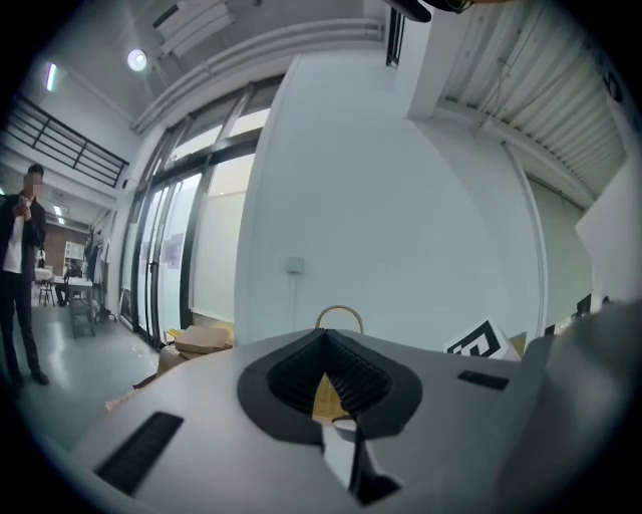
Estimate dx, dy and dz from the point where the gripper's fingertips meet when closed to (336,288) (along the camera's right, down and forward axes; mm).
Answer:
(61, 120, 660)

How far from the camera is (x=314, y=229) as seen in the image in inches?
32.67

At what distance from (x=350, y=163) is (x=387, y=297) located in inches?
32.71

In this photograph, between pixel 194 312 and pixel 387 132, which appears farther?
pixel 194 312

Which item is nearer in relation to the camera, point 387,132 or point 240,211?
point 387,132

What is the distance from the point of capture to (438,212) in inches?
29.83

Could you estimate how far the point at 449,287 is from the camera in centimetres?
69.2

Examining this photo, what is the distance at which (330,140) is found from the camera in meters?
0.916

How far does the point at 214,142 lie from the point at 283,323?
8.002 ft

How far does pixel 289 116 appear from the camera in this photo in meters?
1.015

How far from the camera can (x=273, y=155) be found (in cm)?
95.6

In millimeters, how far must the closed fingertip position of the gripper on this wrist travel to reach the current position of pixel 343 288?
673

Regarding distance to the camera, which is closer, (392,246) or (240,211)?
(392,246)

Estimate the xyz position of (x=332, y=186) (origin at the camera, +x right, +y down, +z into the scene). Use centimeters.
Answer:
(5.5, -41.2, 85.6)

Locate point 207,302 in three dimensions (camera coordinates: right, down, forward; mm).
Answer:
(-1163, 477, 1264)

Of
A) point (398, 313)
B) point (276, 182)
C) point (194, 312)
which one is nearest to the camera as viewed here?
point (398, 313)

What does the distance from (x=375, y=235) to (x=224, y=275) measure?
1.321 meters

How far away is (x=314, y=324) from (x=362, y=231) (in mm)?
559

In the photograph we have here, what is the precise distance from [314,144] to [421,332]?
4.462 feet

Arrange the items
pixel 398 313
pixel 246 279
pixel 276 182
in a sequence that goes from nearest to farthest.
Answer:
1. pixel 398 313
2. pixel 246 279
3. pixel 276 182

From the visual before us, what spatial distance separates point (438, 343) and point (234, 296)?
121.3 centimetres

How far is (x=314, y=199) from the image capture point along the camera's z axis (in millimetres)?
857

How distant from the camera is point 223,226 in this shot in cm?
134.3

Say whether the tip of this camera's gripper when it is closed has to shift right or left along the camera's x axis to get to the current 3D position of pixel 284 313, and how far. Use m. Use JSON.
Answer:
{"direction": "left", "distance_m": 0.220}

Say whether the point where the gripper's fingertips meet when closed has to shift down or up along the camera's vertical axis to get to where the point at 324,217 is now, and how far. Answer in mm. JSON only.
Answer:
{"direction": "up", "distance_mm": 266}

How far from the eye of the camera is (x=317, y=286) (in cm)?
78.3

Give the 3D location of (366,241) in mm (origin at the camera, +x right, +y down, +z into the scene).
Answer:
(230, -73, 785)
